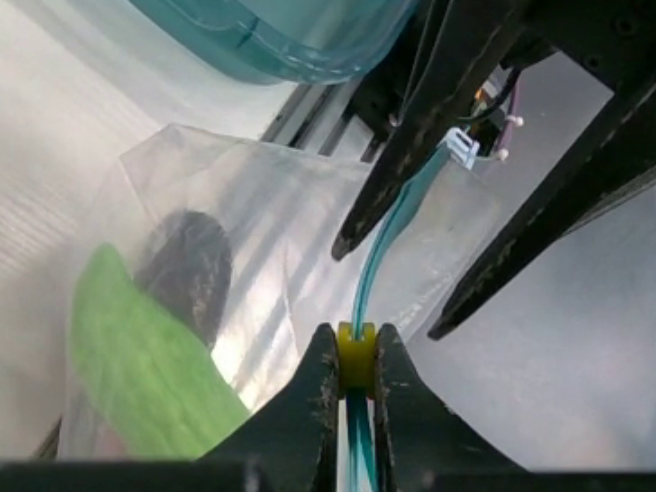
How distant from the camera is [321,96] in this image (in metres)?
0.51

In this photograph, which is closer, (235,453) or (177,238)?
(235,453)

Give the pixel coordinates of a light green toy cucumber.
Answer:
(154, 366)

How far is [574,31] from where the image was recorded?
0.13 m

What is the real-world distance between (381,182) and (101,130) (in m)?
0.29

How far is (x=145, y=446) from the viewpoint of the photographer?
330mm

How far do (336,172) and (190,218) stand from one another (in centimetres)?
12.1

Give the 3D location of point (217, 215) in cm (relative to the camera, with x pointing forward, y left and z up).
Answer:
(42.6, 6.6, 1.8)

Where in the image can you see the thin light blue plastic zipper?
(357, 438)

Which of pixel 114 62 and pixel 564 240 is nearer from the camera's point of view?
pixel 114 62

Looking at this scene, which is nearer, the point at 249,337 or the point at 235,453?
the point at 235,453

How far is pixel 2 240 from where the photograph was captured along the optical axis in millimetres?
360

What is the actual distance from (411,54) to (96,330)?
328 mm

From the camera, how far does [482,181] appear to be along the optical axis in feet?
1.91

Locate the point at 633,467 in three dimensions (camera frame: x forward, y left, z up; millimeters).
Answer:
(613, -274, -199)

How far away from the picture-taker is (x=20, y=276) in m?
0.36

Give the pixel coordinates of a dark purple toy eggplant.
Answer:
[195,267]

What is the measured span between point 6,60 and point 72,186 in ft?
0.25

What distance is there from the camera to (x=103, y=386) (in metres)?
0.34

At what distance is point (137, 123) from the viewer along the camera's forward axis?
42.0cm
